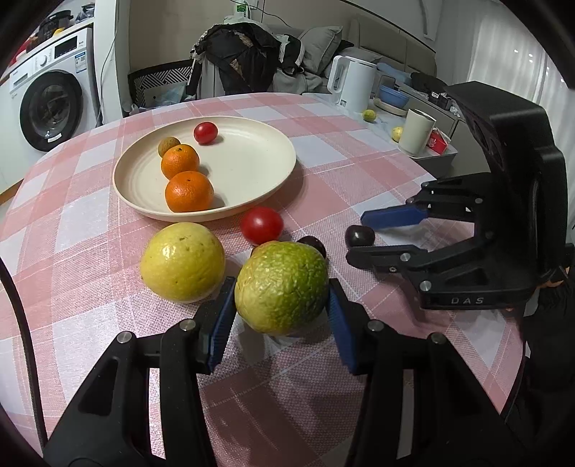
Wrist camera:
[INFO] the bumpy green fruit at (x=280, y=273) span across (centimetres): 5
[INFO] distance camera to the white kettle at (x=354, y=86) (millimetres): 682
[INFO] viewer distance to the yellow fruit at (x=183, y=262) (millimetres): 104
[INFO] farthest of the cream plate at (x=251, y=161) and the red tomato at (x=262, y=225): cream plate
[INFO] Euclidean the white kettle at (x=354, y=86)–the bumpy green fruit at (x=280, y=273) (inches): 33
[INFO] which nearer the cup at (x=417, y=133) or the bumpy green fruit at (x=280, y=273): bumpy green fruit
